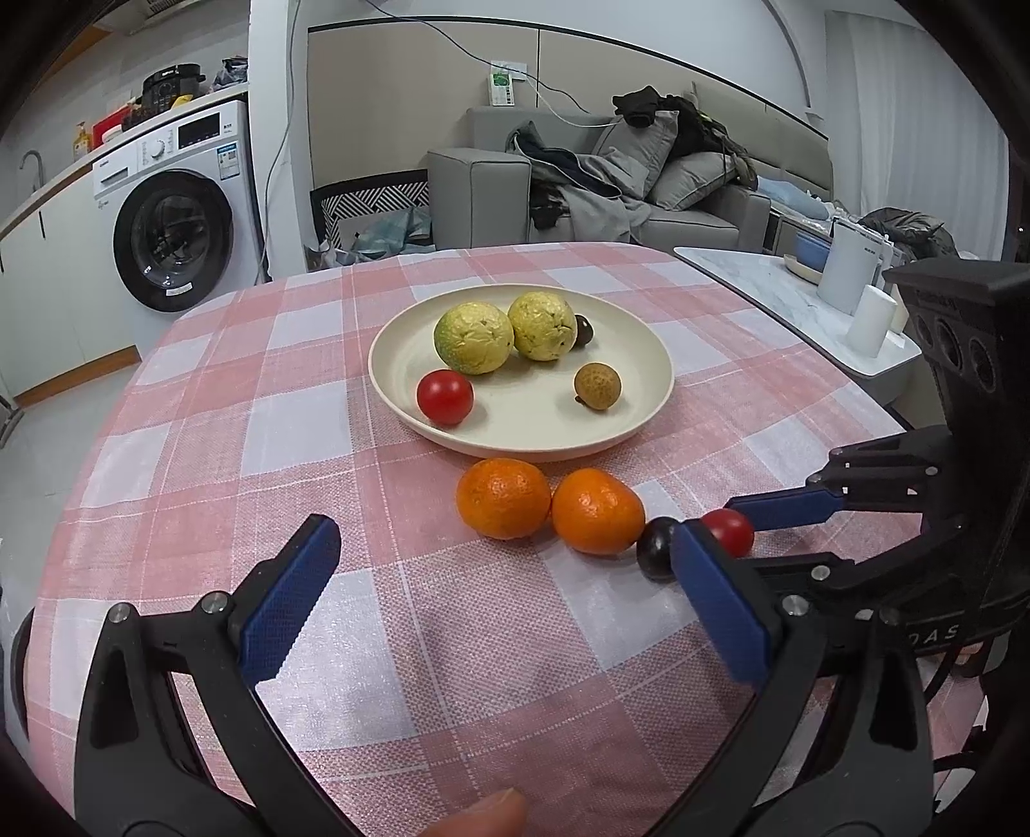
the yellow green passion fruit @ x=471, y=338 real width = 4.9 centimetres
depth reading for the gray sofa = 97.8 centimetres
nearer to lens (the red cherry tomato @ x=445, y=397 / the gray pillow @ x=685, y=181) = the red cherry tomato
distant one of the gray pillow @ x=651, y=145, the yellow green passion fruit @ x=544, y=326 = the gray pillow
